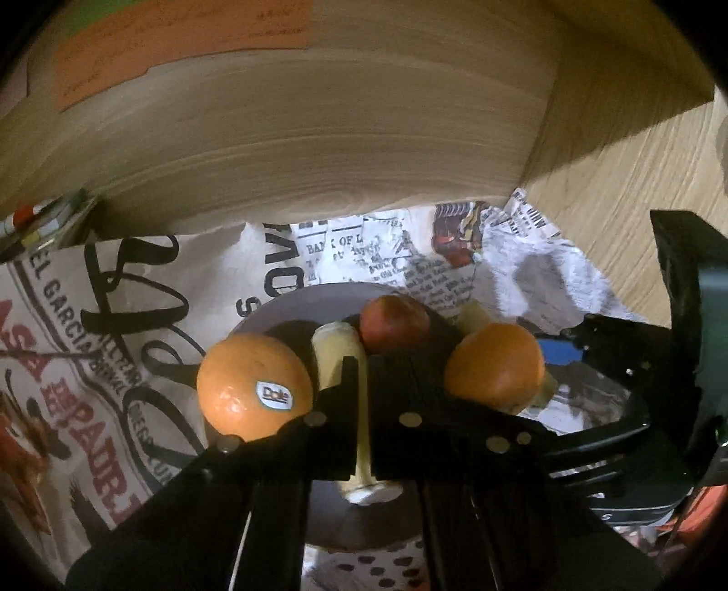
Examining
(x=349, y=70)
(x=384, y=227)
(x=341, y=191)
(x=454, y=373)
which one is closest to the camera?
(x=454, y=373)

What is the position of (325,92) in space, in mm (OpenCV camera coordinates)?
(-31, -160, 179)

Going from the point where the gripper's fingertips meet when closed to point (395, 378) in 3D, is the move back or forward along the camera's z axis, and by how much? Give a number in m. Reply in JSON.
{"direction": "back", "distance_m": 0.034}

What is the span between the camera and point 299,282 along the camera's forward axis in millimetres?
257

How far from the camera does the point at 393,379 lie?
95 millimetres

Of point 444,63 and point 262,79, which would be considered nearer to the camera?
point 262,79

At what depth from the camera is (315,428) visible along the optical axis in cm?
7.1

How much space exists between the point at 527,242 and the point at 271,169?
34.8 cm

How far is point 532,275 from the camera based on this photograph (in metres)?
0.316

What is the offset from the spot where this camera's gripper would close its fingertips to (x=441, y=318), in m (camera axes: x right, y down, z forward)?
(0.063, -0.014, 0.089)

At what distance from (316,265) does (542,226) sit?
0.314 meters

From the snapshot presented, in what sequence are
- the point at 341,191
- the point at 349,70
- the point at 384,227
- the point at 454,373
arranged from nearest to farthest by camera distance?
the point at 454,373
the point at 349,70
the point at 341,191
the point at 384,227

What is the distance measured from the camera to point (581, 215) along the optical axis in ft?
0.884

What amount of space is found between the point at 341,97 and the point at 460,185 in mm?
190

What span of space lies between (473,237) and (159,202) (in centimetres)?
36.9

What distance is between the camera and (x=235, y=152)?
0.611 ft

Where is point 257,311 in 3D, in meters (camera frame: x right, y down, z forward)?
(-0.082, 0.014, 0.203)

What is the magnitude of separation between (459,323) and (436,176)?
17.4 centimetres

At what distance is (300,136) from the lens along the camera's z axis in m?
0.201

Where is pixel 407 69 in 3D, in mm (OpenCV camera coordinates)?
(38, -195, 184)

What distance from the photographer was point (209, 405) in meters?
0.117

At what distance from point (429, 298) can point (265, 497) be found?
24.5cm

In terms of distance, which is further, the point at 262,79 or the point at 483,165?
the point at 483,165

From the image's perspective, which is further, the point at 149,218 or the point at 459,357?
the point at 149,218

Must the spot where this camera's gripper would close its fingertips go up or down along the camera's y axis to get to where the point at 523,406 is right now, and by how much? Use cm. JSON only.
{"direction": "down", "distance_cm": 2.6}

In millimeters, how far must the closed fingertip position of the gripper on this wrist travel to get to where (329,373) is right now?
33

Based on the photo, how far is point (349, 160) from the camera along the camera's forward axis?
0.237 m
